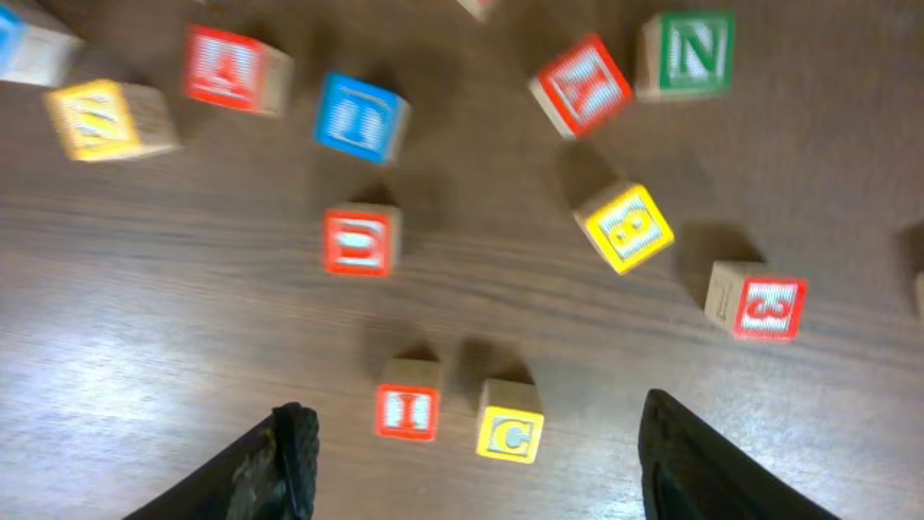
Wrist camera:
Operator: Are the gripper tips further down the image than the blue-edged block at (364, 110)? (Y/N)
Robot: Y.
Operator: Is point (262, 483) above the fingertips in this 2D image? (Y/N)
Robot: N.
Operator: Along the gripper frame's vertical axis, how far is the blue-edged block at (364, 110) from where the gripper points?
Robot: Just 4.1 cm up.
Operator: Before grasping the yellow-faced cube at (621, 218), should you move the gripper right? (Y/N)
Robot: Y.
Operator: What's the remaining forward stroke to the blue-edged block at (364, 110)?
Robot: 14.1 cm ahead.
